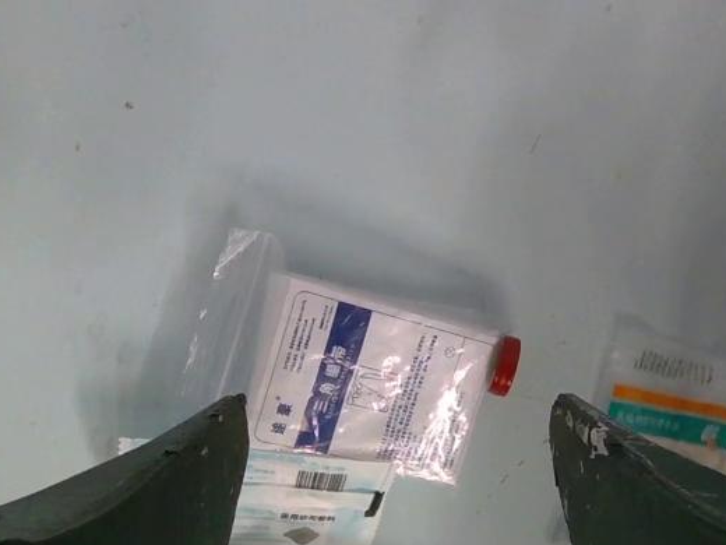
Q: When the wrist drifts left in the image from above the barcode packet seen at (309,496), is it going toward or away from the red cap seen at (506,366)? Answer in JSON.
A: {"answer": "away from"}
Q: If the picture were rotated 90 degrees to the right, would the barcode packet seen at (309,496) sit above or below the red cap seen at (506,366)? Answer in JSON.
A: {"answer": "above"}
